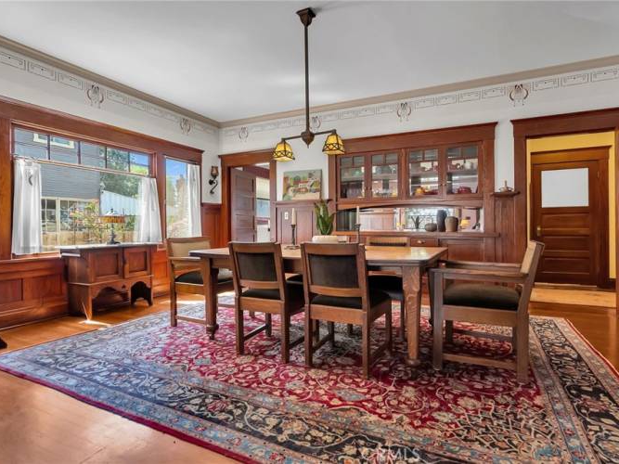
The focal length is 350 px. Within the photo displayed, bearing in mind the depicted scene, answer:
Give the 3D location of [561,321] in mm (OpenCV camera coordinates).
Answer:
(2515, 891, 3371)

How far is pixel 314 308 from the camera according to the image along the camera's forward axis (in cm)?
235

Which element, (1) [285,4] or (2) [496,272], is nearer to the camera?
(2) [496,272]

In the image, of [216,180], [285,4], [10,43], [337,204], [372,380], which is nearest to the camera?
[372,380]

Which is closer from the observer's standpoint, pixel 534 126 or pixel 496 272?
pixel 496 272

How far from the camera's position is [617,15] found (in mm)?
2982

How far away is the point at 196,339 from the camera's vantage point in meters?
3.01

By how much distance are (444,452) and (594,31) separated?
4.02 meters

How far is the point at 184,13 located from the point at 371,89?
8.46 feet

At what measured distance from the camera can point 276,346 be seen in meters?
2.79

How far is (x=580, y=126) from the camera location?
157 inches

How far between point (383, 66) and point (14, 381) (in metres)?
4.33

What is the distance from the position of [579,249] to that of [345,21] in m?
5.02

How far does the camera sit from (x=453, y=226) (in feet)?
15.1

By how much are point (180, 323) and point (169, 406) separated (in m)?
1.71

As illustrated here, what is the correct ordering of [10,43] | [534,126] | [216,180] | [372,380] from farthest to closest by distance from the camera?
[216,180] → [534,126] → [10,43] → [372,380]

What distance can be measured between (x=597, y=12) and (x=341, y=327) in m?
3.62

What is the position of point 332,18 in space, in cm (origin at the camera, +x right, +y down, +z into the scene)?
(21, -191, 310)

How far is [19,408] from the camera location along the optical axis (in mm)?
1945

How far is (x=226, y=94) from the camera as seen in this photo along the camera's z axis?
4914 mm

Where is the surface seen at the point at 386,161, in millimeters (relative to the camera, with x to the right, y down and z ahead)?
(1138, -1029, 5074)

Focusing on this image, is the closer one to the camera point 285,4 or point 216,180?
point 285,4

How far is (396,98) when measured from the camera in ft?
16.2
